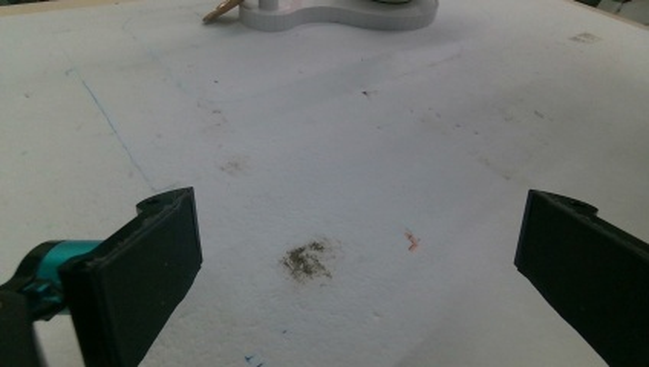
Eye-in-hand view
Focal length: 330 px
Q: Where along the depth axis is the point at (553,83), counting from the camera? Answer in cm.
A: 32.2 centimetres
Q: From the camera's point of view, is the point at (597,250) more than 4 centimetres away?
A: yes
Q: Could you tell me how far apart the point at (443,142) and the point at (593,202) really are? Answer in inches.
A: 3.9 inches
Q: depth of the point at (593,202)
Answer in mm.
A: 207 millimetres
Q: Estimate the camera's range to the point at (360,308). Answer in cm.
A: 14.2 centimetres
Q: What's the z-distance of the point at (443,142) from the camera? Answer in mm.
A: 231 millimetres
